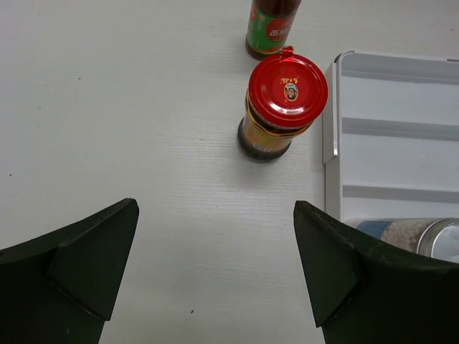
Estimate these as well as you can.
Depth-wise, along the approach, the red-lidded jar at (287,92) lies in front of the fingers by 11.3 cm.
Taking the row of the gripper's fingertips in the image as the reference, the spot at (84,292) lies below it.
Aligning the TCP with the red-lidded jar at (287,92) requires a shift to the right.
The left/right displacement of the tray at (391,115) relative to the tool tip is 22.2 cm to the right.
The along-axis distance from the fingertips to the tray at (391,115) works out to 21.1 cm.
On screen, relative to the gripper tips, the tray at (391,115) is higher.
